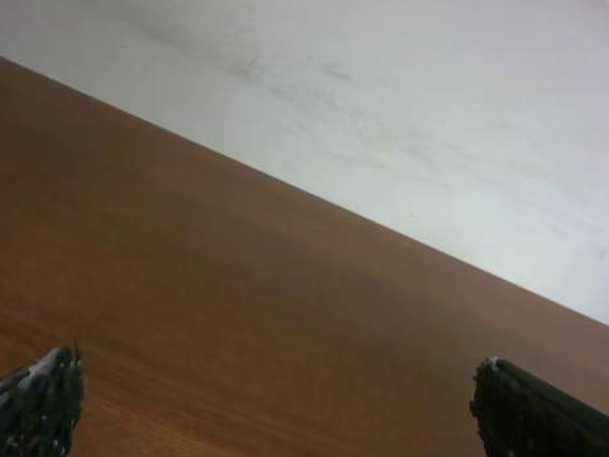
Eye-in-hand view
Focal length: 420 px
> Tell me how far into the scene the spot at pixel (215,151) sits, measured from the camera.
About 62.3cm
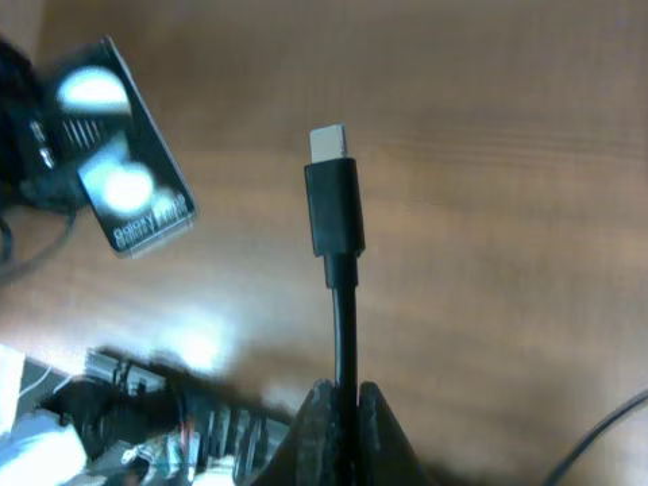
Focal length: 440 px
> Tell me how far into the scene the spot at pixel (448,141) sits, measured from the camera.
About 46.2cm
